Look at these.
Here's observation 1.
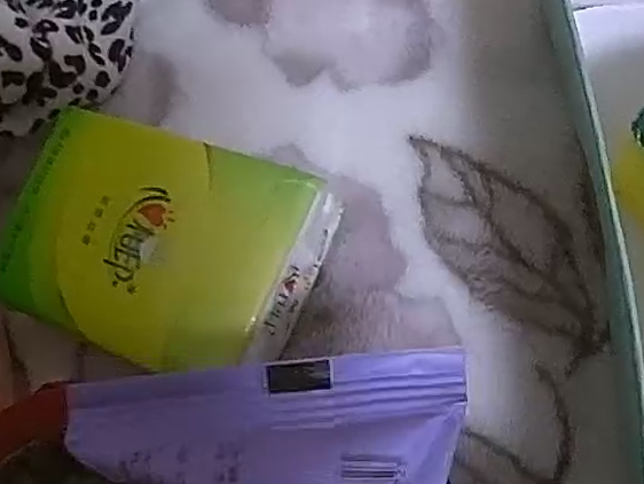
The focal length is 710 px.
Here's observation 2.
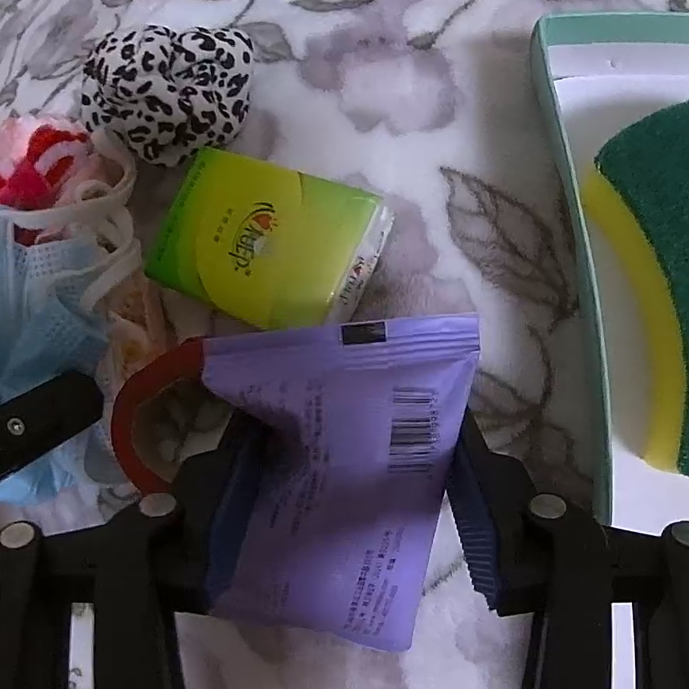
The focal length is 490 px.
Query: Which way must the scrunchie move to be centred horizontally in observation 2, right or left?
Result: right
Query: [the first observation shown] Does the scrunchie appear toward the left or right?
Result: left
